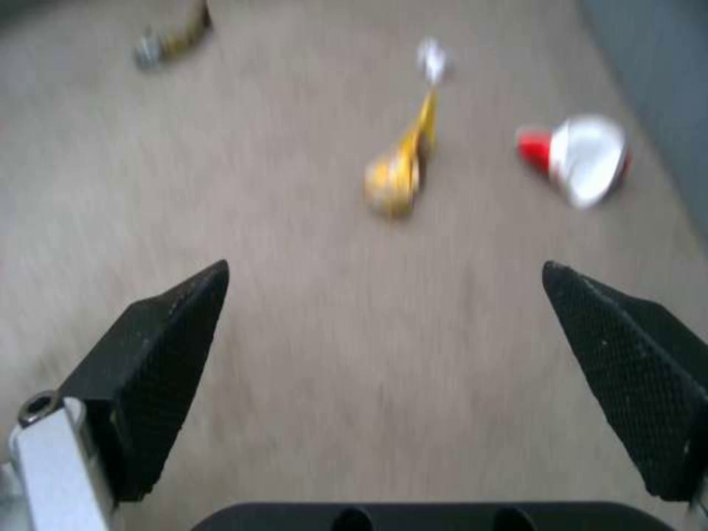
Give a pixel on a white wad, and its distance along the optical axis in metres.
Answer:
(431, 60), 0.671 metres

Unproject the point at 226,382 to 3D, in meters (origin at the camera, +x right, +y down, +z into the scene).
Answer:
(-0.110, 0.076, 0.309)

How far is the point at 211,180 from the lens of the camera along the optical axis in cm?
46.4

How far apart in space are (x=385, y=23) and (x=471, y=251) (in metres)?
0.545

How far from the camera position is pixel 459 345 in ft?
1.088

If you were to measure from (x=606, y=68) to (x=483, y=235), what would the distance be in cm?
49.5

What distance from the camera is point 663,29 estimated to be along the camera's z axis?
566 mm

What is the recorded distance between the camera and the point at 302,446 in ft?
0.914

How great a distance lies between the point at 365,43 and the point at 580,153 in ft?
1.427

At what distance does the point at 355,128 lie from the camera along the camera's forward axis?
539 mm

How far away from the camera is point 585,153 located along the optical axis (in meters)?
0.474

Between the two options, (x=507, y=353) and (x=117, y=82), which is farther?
(x=117, y=82)

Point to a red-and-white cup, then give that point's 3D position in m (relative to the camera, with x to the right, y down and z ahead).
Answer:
(579, 158), at (0.302, -0.107, 0.478)

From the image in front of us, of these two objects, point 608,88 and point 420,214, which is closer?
point 420,214

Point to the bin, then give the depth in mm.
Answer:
(384, 267), 385 mm

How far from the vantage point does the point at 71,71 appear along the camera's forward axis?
0.628 m

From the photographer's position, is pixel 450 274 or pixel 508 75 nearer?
pixel 450 274

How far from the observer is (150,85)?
0.609 meters

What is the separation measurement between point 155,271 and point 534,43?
0.774m

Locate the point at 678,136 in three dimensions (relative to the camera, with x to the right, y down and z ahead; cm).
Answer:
(47.3, -14.0, 51.6)

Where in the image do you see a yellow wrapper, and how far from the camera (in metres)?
(399,167), 0.450 metres
